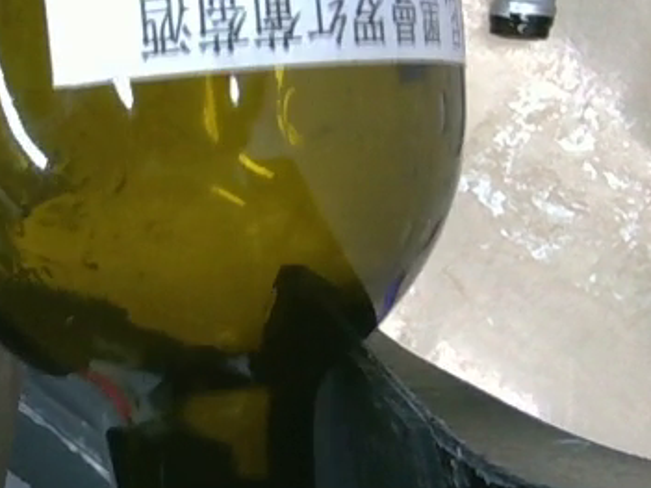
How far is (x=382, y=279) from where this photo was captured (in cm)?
11.5

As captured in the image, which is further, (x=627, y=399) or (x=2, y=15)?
(x=627, y=399)

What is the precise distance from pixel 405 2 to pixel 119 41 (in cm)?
3.7

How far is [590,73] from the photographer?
452 mm

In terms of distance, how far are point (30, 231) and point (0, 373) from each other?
0.117 feet

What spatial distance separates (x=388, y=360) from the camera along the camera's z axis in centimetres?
10.8

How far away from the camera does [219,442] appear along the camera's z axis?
0.364 ft

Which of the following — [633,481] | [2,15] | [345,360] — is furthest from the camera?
[345,360]

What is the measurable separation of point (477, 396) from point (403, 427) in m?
0.014

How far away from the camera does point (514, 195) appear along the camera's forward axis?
470 millimetres

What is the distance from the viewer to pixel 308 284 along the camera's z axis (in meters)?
0.105

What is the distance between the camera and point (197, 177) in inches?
3.68

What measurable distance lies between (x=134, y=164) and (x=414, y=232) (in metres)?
0.043

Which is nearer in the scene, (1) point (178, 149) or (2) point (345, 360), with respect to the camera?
(1) point (178, 149)

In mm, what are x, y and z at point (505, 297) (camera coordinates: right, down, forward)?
(97, 29, 482)

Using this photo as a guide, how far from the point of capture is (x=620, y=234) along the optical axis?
1.531 feet

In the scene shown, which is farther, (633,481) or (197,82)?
(197,82)

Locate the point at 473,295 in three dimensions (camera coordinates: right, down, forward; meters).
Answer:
(0.081, 0.029, 0.484)

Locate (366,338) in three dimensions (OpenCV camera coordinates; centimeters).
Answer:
(0.5, 1.3, 11.7)

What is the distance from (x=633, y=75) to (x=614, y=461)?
0.406 m

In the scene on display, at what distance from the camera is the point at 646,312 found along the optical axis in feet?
1.553

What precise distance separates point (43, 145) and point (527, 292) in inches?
16.36

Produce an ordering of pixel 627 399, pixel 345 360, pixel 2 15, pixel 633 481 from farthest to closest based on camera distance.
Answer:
pixel 627 399, pixel 345 360, pixel 2 15, pixel 633 481
